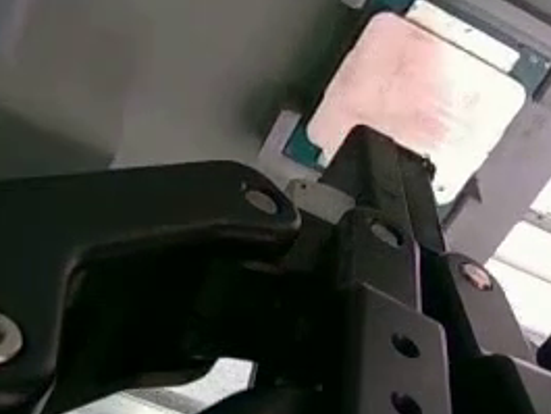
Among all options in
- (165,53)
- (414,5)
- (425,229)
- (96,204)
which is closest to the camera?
(96,204)

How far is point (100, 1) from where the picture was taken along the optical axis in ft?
0.678

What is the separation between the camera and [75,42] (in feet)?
0.698

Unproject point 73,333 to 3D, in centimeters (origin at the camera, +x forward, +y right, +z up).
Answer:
(9.9, -2.4, -1.5)

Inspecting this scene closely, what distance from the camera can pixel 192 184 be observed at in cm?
11.2

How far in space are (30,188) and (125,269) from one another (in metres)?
0.014

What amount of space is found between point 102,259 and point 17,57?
14.0 cm

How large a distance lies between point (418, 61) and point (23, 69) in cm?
10.2

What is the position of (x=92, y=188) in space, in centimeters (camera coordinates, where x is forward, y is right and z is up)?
(10.1, -2.2, 0.2)

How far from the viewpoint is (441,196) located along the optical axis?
0.209 meters

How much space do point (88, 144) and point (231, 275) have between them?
5.06 inches

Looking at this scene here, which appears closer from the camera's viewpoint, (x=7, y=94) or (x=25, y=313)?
(x=25, y=313)

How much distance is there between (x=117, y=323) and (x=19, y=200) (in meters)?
0.021

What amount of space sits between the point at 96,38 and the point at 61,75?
15 millimetres

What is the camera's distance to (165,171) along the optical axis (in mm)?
113

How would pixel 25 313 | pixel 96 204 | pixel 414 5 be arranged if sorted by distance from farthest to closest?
pixel 414 5 → pixel 96 204 → pixel 25 313

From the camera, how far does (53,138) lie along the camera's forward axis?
22.7 centimetres

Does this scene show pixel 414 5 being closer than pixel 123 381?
No

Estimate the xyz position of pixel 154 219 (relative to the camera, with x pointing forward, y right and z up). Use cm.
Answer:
(10.1, -1.4, -0.2)

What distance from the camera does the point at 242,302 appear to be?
0.112m

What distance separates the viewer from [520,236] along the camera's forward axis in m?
0.238

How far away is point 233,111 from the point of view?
21.9 centimetres

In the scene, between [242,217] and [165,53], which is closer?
[242,217]
